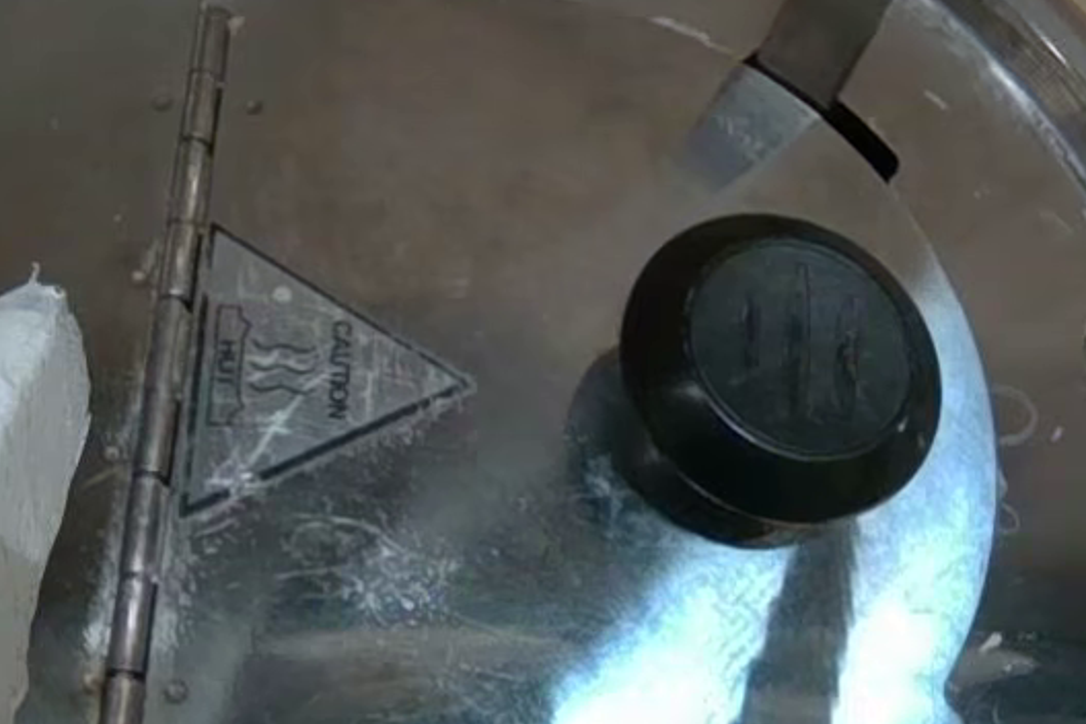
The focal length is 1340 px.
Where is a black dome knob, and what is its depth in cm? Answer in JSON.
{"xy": [778, 356], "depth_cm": 17.4}
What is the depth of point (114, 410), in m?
0.169
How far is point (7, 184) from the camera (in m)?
0.181
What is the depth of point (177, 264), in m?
0.179
